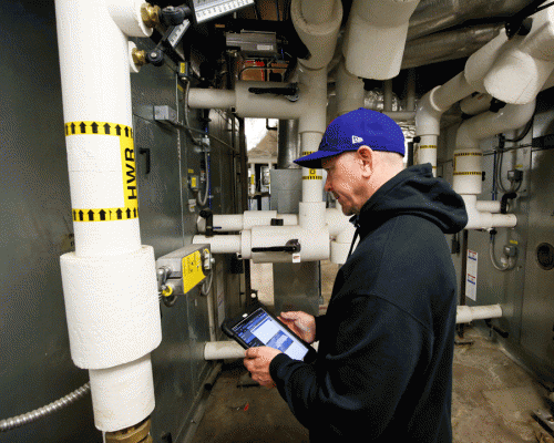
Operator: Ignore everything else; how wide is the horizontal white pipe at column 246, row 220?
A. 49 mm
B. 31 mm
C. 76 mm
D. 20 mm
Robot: C
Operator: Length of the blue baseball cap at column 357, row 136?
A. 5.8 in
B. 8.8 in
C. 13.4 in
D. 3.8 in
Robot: B
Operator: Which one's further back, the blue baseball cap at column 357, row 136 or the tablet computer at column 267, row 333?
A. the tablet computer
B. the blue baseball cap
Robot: A
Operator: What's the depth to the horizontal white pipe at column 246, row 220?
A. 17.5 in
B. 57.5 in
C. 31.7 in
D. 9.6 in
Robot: B
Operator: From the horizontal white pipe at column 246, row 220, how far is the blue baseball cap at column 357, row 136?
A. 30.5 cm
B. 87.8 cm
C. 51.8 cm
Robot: B
